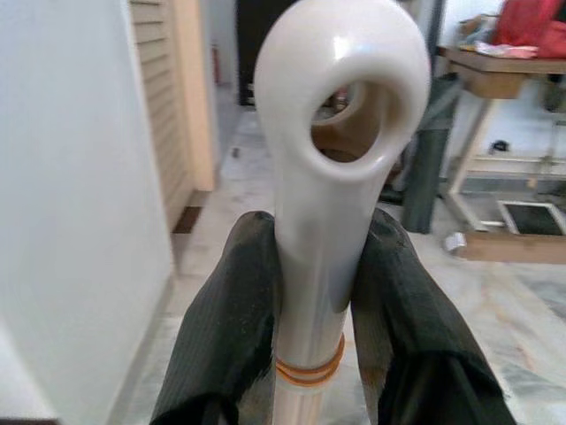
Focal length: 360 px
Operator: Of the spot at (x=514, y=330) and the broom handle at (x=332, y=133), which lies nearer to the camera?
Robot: the broom handle at (x=332, y=133)
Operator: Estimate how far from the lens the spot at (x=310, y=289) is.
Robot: 0.082 metres
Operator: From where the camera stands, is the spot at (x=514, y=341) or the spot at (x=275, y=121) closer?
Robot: the spot at (x=275, y=121)
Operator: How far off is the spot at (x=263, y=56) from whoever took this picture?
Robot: 0.062 metres
